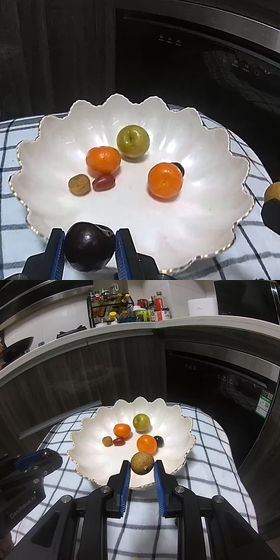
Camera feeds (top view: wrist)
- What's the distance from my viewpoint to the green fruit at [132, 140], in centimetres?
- 33.7 cm
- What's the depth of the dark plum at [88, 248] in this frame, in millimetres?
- 99 mm
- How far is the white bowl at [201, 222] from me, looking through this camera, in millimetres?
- 275 mm
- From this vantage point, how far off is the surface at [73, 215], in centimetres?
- 26.5 cm
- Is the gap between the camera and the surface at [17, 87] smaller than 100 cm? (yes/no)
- yes
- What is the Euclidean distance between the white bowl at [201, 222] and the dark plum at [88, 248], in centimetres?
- 20.9 cm
